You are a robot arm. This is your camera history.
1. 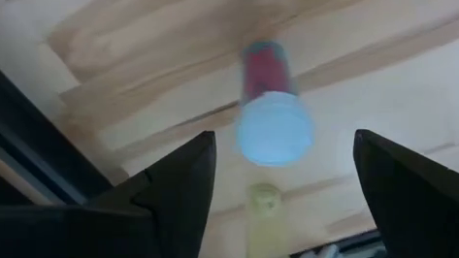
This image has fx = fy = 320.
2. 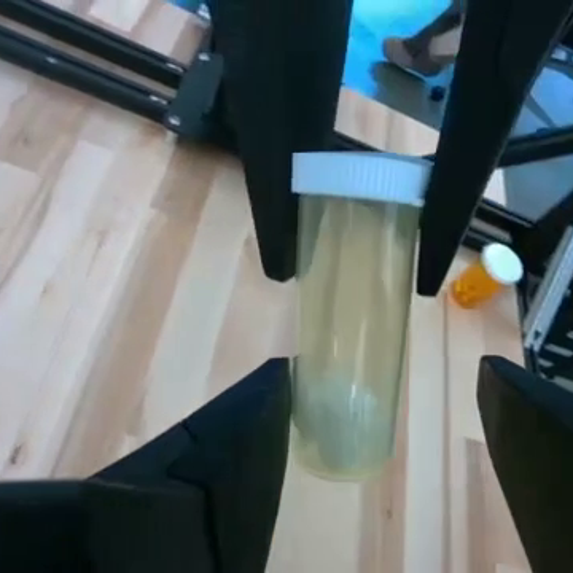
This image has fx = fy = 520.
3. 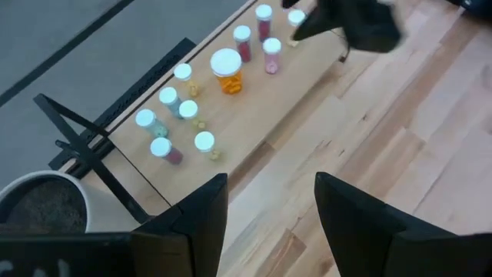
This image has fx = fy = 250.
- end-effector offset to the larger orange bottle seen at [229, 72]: left: 4 cm, up: 3 cm, forward: 27 cm
